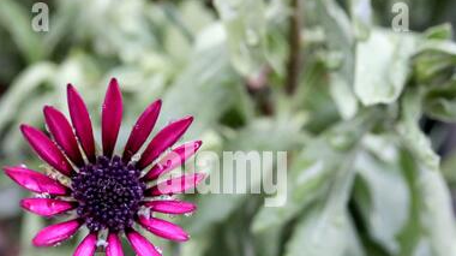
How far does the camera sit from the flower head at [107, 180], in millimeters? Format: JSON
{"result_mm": 256}

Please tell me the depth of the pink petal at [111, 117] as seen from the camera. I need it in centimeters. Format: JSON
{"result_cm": 24.2}

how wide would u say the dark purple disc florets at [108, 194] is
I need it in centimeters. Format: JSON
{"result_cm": 1.6}

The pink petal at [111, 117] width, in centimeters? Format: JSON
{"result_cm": 0.4}

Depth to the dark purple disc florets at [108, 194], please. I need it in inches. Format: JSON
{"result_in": 10.0}

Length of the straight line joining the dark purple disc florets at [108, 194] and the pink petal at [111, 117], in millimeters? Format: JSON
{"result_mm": 21}

